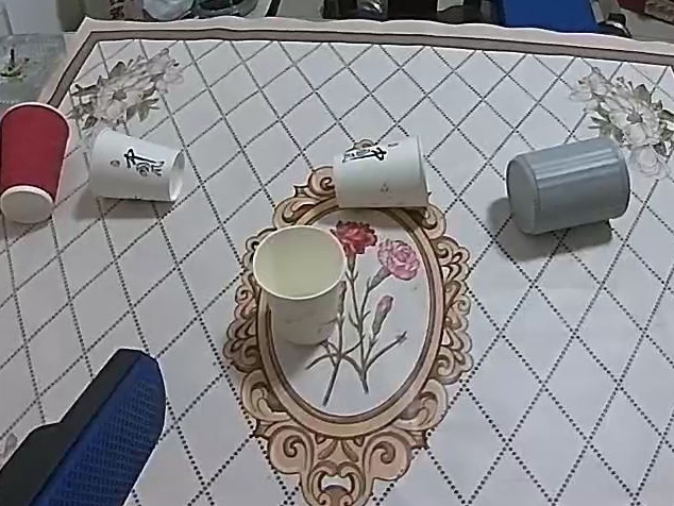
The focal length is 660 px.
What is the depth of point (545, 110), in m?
0.788
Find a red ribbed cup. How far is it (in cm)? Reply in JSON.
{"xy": [31, 146], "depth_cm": 60.0}
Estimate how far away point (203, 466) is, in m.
0.458
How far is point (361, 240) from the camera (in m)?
0.631
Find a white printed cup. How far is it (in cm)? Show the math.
Position in the image: (382, 172)
Edges: (332, 174), (425, 172)
Apparent span = sqrt((425 - 332)^2 + (174 - 172)^2) = 93 px
Real span ≈ 9.0 cm
Distance = focal length * real span / apparent span = 660 * 9.0 / 93 = 63.9 cm
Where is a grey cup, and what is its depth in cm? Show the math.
Position in the image: (568, 188)
Edges: (558, 145), (576, 227)
Apparent span = sqrt((576 - 558)^2 + (227 - 145)^2) = 84 px
Real span ≈ 8.1 cm
Distance = focal length * real span / apparent span = 660 * 8.1 / 84 = 63.6 cm
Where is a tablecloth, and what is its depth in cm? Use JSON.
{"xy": [546, 457], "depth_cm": 48.4}
